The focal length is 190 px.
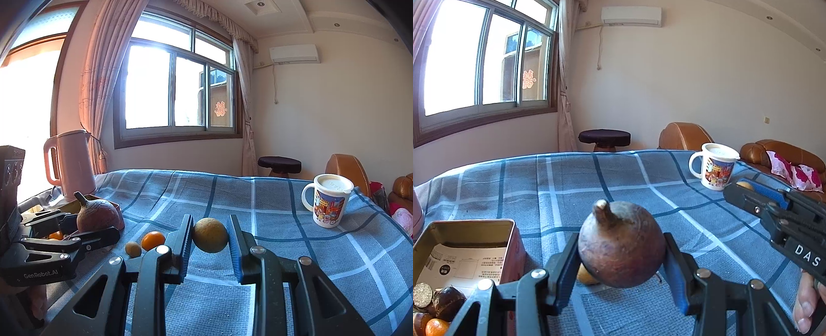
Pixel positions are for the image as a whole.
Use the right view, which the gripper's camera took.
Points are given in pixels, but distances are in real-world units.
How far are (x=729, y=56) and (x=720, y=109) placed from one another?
2.676 ft

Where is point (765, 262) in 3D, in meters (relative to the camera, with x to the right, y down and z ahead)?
(0.213, 0.130, 0.186)

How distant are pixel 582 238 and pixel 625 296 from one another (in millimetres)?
115

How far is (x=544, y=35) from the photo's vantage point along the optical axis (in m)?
1.715

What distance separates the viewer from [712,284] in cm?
6.2

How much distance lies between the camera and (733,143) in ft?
7.584

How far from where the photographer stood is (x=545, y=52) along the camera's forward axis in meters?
1.855

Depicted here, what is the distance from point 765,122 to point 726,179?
8.697 feet

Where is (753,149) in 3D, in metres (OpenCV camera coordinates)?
(1.729, -0.289, 1.987)

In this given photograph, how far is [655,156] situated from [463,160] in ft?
3.977

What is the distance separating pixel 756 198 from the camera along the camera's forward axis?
0.119 meters

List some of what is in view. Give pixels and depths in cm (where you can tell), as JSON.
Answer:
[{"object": "open metal tin", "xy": [457, 224]}, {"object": "small yellowish fruit", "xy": [585, 275]}, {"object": "small orange", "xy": [436, 332]}, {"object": "big brown round fruit", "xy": [622, 244], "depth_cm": 8.2}]

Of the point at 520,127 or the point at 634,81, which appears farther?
the point at 634,81

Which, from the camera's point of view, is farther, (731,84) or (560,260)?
(731,84)

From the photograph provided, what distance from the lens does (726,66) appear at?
199.2 centimetres

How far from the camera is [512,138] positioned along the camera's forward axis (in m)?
1.462

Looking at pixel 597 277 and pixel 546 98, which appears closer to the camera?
pixel 597 277

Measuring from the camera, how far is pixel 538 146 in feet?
6.274
